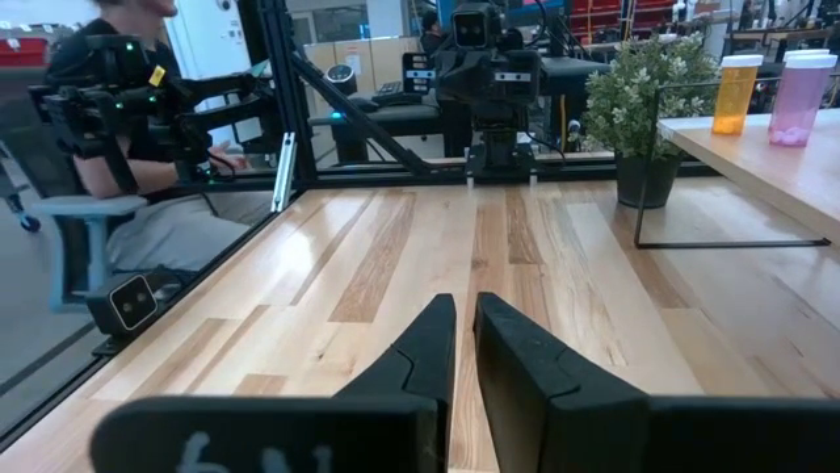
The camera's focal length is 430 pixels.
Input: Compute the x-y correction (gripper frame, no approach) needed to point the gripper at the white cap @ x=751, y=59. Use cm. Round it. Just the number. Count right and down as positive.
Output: +25, -7
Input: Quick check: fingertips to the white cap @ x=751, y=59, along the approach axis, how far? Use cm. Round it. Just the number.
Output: 27
